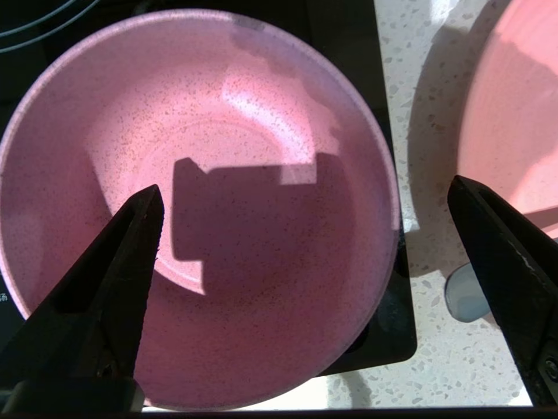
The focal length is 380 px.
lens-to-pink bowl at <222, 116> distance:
15.3 cm
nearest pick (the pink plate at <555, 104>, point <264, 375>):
point <264, 375>
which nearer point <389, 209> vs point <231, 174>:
point <389, 209>
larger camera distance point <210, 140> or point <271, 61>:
point <210, 140>
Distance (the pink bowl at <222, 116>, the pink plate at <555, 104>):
14.3 cm
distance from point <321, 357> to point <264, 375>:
2.2 cm
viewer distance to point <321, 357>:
11.9 cm
